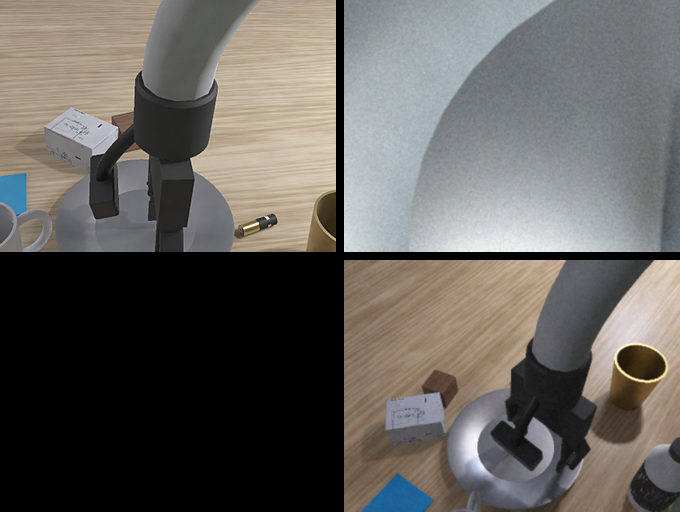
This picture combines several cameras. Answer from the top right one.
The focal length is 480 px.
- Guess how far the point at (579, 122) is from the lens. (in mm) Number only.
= 104
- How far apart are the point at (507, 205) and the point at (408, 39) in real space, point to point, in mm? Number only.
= 41
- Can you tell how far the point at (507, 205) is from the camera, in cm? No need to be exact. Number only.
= 11
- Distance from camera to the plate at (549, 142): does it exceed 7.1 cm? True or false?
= True
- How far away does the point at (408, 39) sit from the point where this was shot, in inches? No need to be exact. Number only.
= 4
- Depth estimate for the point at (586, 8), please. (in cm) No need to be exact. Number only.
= 10
